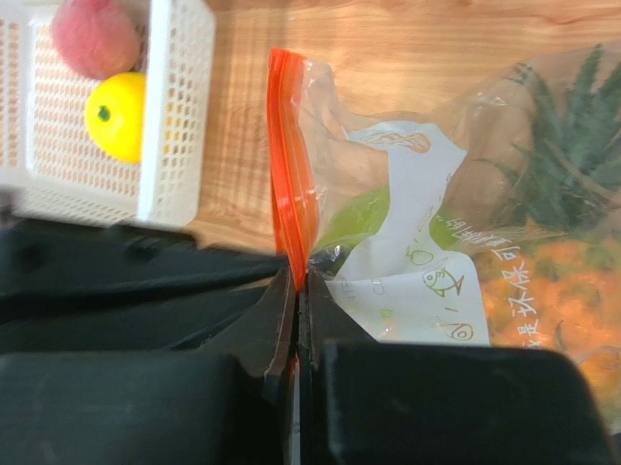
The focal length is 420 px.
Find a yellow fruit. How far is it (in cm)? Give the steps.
Position in the image: (113, 118)
Edge pixels: (111, 155), (117, 74)
Size in the image = sqrt((117 - 111)^2 + (155 - 74)^2) = 81 px
Physical size ≈ 6.6 cm
Distance from the camera = focal length * physical size / size in the image = 420 * 6.6 / 81 = 34.2 cm
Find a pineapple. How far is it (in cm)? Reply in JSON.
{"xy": [579, 263], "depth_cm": 24.6}
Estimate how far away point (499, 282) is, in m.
0.253
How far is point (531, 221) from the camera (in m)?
0.256
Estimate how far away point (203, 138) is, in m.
0.387
